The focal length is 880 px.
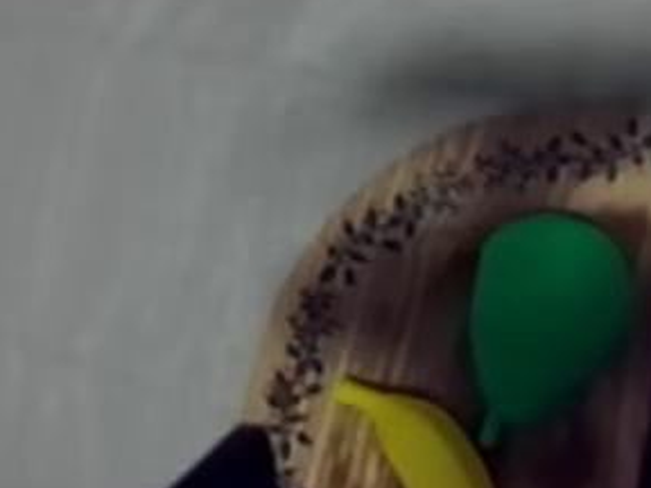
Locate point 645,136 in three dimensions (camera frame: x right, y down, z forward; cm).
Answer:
(12.7, -4.4, 33.3)

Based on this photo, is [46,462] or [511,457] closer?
[511,457]

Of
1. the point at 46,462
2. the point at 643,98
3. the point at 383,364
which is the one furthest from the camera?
the point at 46,462

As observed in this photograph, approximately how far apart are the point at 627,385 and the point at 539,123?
113 millimetres

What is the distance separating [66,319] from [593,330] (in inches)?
10.22

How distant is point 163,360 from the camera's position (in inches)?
16.16

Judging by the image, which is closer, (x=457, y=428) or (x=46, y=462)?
(x=457, y=428)

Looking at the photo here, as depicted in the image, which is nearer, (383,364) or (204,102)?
(383,364)

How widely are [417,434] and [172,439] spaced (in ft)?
0.421

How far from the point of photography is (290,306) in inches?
14.96

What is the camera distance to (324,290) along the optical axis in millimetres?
376

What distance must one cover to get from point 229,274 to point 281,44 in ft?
0.355

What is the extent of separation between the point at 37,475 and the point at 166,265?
13.5 centimetres

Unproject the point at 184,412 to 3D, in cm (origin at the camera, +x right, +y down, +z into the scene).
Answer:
(-6.8, 7.8, 40.5)

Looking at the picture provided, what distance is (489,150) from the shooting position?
355 mm

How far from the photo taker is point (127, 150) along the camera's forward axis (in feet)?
1.393

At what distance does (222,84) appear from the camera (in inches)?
16.12

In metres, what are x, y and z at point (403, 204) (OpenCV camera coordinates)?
(0.033, -0.016, 0.367)

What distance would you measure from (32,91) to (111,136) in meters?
0.061

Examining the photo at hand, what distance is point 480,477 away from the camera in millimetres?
337

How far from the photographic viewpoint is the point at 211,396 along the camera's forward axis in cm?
40.1

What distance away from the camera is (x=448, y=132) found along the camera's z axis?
36.0cm

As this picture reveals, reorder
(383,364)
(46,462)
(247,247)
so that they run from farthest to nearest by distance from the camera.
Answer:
(46,462) > (247,247) > (383,364)
